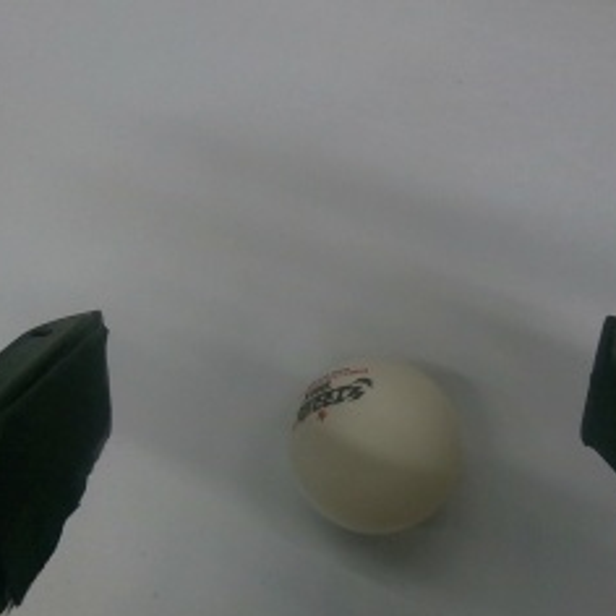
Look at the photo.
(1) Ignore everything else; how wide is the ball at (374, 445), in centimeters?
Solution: 3.7
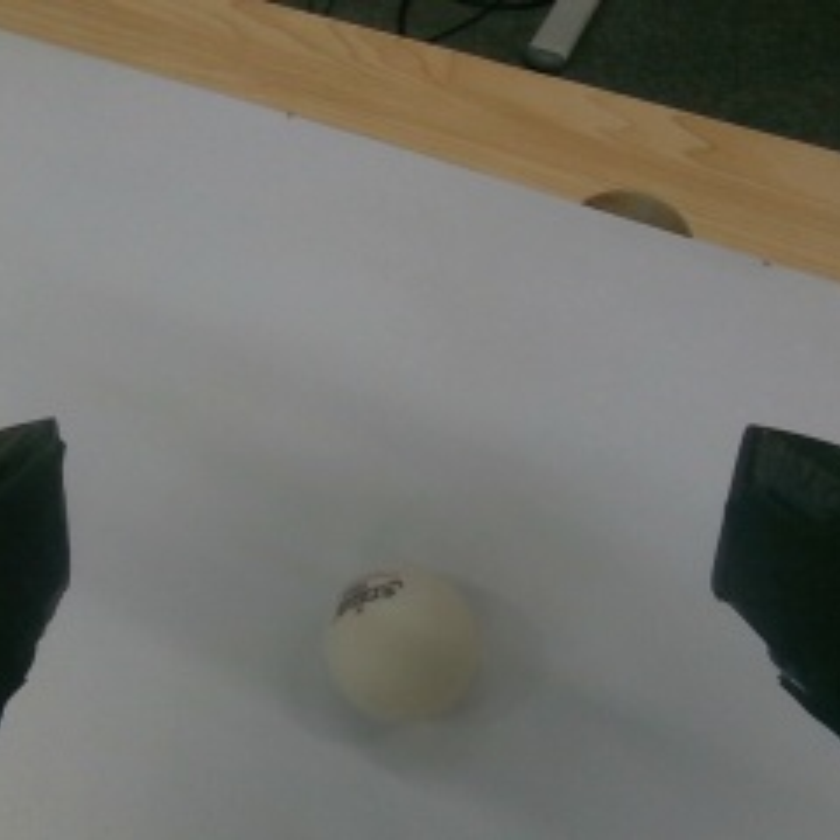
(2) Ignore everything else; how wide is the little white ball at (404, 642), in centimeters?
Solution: 3.9
